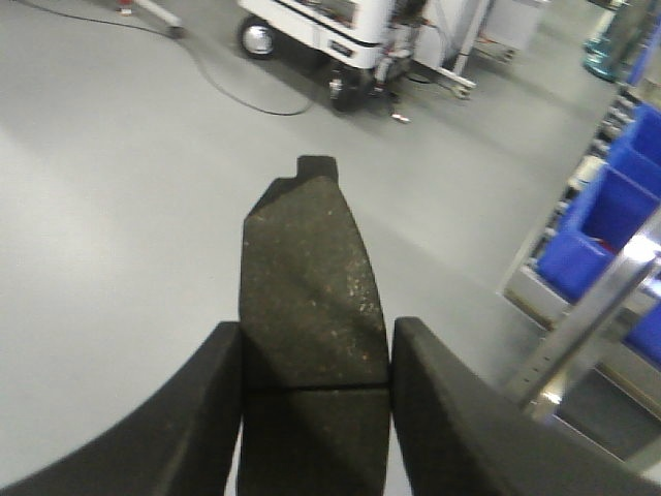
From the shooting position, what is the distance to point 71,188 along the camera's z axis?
5.105 feet

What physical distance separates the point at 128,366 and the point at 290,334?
1199 mm

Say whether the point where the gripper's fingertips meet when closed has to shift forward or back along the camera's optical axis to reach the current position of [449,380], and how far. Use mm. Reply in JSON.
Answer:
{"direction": "back", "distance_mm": 32}

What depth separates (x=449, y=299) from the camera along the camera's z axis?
154.7 centimetres

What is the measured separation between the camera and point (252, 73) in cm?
227.4

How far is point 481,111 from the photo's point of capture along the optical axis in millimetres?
2460

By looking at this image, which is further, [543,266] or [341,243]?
[543,266]

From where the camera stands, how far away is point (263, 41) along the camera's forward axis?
2.304 m

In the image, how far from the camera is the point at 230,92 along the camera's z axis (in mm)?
2125

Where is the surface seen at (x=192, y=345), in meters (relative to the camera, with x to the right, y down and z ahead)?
(-0.313, 0.296, 1.254)

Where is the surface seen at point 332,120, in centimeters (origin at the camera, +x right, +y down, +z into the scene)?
(5.1, -44.1, 213.3)

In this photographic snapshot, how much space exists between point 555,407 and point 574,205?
0.473 metres

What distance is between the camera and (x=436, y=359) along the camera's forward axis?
0.096 metres

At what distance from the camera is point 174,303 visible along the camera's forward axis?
1333 millimetres

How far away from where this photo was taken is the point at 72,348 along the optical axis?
119.3 cm

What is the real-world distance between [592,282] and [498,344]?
1.478 feet

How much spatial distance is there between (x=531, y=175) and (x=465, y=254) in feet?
2.192

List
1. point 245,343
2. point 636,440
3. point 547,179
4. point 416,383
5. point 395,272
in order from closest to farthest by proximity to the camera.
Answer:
1. point 416,383
2. point 245,343
3. point 636,440
4. point 395,272
5. point 547,179

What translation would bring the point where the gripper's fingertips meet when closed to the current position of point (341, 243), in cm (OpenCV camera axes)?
(0.5, -2.6, 0.4)

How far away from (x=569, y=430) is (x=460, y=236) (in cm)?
69.1

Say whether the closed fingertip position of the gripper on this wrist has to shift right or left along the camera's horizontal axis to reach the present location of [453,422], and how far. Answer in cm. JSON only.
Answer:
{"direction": "right", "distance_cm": 2.0}

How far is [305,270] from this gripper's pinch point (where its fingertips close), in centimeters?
2.0

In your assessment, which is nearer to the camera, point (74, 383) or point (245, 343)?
point (245, 343)

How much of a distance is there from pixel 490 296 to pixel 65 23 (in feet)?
6.879

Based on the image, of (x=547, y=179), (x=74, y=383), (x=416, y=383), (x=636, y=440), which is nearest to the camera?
(x=416, y=383)

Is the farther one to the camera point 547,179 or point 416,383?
point 547,179

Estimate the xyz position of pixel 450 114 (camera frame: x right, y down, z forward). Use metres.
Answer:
(0.609, -0.517, 2.371)
